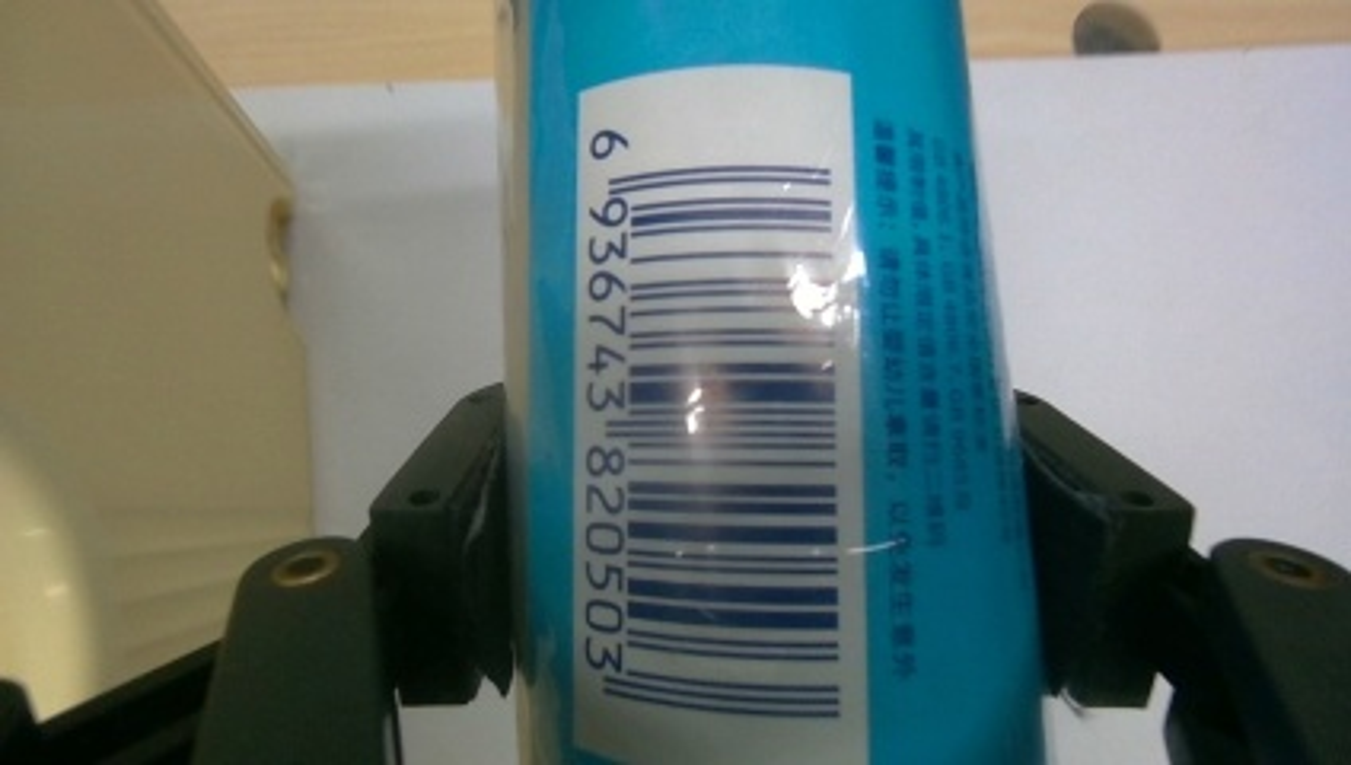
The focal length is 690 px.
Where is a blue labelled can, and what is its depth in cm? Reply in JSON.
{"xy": [775, 604], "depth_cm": 6.1}
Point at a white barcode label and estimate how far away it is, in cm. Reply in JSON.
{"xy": [718, 651], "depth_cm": 6.1}
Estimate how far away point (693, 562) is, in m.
0.062
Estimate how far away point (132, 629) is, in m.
0.126
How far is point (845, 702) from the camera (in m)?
0.061
